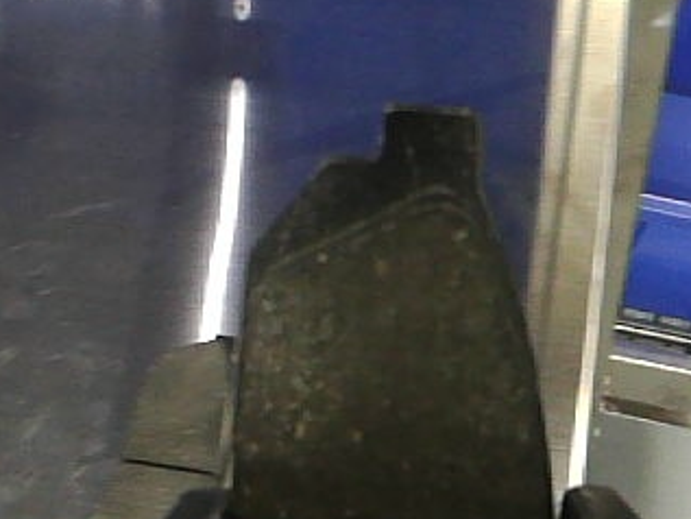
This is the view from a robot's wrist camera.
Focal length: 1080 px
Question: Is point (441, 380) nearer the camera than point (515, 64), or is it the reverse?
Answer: point (441, 380)

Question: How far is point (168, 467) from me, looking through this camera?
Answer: 353 millimeters

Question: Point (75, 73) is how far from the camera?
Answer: 484 millimeters

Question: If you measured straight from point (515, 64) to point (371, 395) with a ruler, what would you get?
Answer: 374 millimeters

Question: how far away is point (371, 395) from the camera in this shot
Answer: 118 millimeters

